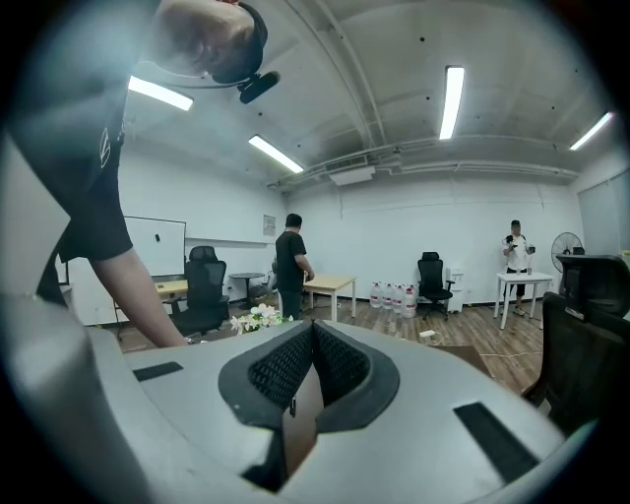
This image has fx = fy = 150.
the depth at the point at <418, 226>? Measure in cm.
270.9 cm, roughly.

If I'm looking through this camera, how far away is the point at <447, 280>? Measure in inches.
87.5 in from the camera.

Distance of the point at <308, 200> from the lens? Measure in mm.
I'd estimate 4215 mm.

